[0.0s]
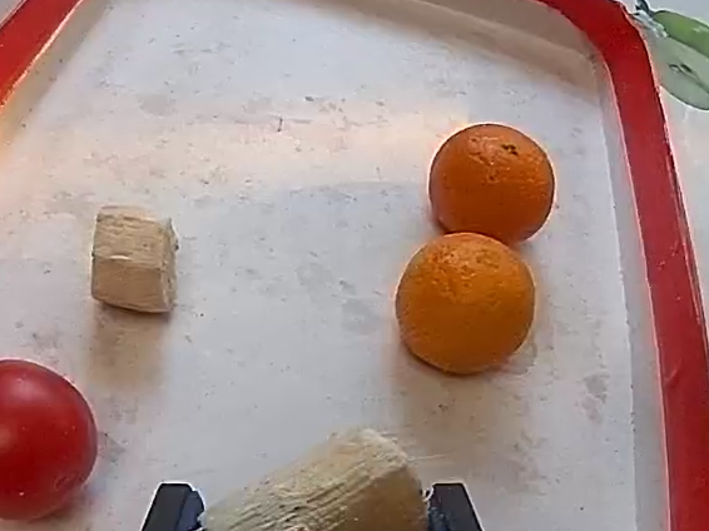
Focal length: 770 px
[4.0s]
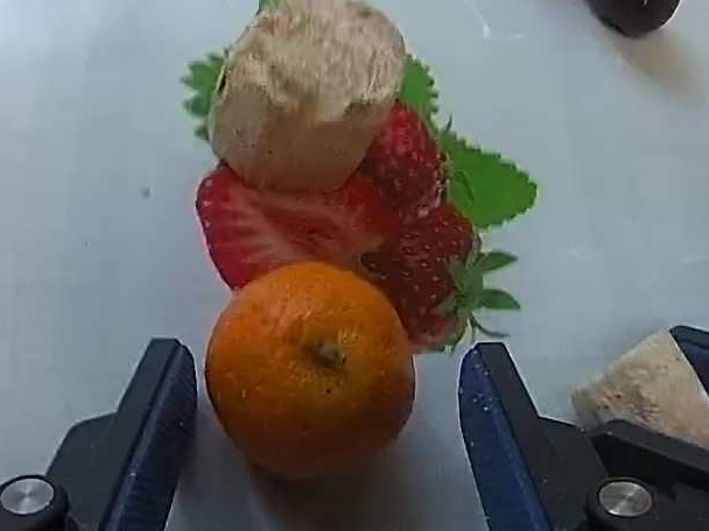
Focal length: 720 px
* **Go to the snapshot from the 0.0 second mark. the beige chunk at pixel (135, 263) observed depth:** 7 in
